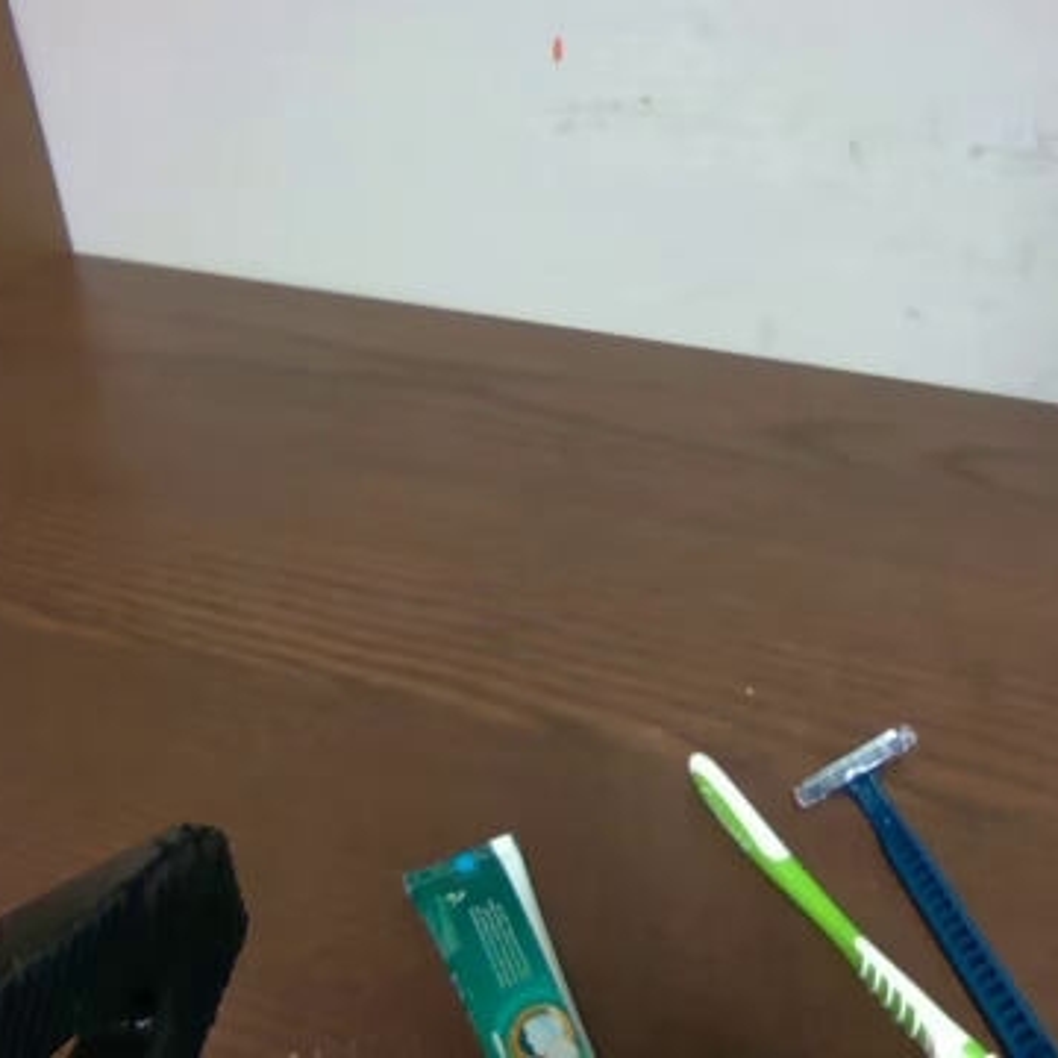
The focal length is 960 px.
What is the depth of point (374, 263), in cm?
63.2
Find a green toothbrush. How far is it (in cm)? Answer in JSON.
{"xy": [918, 1015], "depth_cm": 24.5}
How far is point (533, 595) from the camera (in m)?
0.395
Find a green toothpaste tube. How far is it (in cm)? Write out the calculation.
Pixel: (474, 897)
Edge pixels: (454, 983), (549, 945)
Size in the image = sqrt((549 - 454)**2 + (983 - 945)**2) = 102 px
Real size ~ 2.6 cm
Distance = focal length * real size / size in the image = 960 * 2.6 / 102 = 24.5 cm
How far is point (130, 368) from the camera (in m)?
0.536
